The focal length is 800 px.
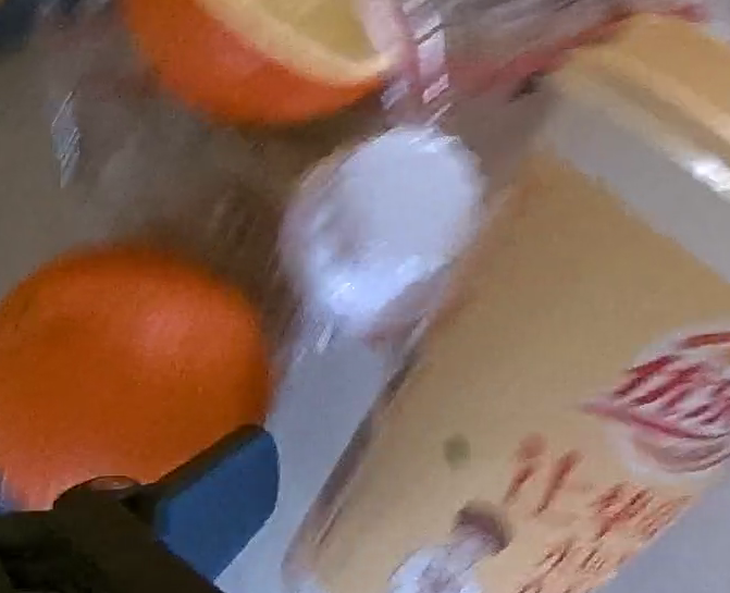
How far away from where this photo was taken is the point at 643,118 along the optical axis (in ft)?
0.38

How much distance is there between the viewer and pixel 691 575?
0.18 m

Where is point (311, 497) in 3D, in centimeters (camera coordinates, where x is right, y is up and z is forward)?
(-1.5, -5.2, 20.9)

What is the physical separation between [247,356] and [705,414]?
0.10 m

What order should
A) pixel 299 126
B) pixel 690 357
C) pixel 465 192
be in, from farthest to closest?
1. pixel 299 126
2. pixel 465 192
3. pixel 690 357

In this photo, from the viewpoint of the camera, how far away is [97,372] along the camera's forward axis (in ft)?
0.58

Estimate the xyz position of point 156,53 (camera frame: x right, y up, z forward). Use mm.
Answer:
(-49, 54, 176)

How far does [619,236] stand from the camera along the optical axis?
0.389 ft

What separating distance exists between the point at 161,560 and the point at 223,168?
14.3cm

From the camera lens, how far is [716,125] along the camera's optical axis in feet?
0.36

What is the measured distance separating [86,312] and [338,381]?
6.7 cm

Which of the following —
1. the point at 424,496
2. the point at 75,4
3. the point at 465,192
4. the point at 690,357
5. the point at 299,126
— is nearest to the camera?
the point at 690,357

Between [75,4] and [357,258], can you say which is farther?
[75,4]

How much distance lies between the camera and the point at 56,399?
180mm

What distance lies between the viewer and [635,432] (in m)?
0.12

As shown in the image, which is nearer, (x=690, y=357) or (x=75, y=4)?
(x=690, y=357)

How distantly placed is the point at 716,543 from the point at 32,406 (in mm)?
166

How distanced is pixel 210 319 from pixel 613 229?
96 millimetres

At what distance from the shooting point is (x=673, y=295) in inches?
4.55

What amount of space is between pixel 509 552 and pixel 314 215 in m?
0.08

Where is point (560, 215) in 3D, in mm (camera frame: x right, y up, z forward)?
(31, 13, 125)

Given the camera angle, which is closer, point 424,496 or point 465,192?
point 424,496

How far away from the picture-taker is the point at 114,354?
6.95 inches
